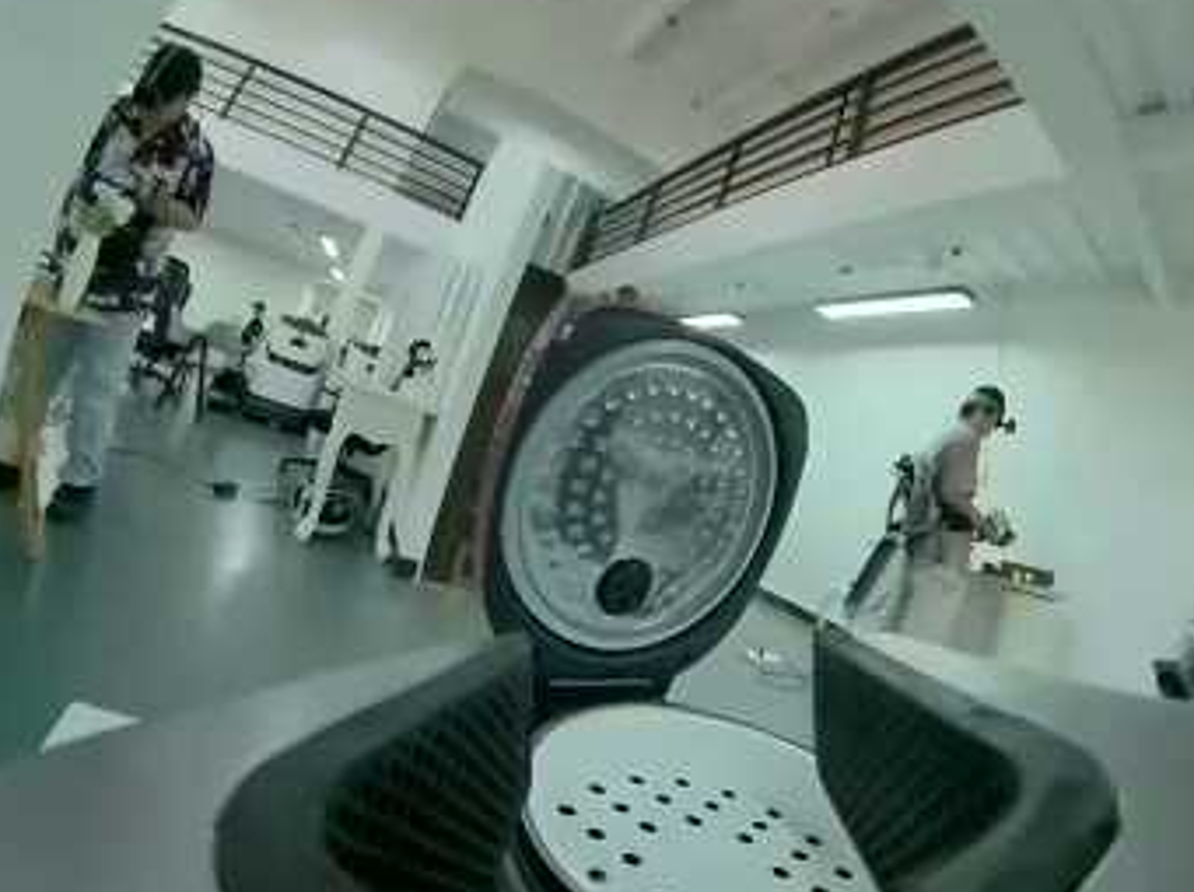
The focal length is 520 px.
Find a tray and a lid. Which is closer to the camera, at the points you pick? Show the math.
Tray: at (698, 834), depth ≈ 26.8 cm
Lid: at (632, 501), depth ≈ 37.1 cm
Compare the depths: 26.8 < 37.1
Closer: tray
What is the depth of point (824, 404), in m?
4.161
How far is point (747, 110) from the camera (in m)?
7.031
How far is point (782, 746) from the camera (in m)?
0.334
